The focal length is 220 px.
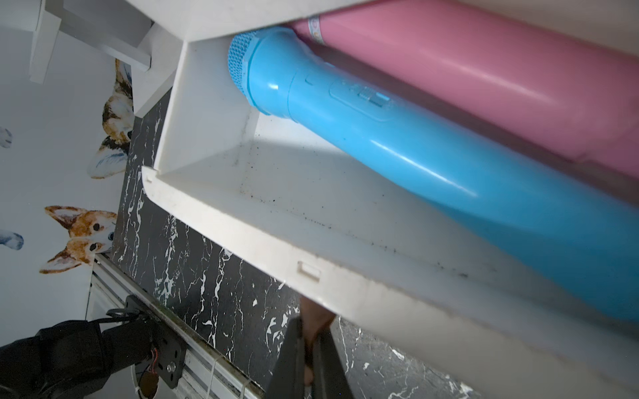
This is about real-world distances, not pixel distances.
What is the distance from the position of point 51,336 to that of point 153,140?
1.076 ft

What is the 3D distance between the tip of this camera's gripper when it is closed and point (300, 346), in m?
0.025

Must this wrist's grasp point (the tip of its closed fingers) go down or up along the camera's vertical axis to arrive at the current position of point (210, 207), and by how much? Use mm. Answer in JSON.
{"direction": "up", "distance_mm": 49}

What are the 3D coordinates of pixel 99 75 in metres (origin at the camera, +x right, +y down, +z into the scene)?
(-0.477, -0.268, 0.505)

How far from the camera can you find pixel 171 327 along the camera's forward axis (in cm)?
37.1

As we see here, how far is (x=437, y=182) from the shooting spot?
0.091m

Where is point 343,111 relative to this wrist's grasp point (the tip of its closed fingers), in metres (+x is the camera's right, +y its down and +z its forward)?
(0.011, -0.091, 0.011)

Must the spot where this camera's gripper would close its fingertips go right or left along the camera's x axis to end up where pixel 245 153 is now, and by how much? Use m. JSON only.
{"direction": "left", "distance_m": 0.056}

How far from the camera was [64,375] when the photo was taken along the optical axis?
0.885 ft

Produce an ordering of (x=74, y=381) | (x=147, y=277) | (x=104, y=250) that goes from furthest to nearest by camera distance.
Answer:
(x=104, y=250) → (x=147, y=277) → (x=74, y=381)

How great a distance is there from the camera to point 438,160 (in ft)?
0.297

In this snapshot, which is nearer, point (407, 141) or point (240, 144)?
point (407, 141)

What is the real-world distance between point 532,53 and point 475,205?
5.0 cm

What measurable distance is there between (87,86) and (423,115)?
700 mm

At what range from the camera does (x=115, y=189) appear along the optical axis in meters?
0.565

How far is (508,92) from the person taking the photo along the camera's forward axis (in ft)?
0.262

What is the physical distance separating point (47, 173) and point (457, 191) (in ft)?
2.359

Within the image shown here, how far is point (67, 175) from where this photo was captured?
0.492m

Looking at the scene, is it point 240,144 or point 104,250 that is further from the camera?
point 104,250

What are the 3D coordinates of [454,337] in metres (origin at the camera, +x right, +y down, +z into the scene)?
(0.041, 0.036, 0.063)

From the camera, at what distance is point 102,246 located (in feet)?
1.850

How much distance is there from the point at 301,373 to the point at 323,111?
98 mm

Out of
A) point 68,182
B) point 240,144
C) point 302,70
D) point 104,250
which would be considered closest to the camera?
point 302,70

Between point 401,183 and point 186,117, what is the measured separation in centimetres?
13.0

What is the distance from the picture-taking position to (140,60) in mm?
438

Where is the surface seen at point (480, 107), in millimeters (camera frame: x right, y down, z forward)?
(68, -35, 89)
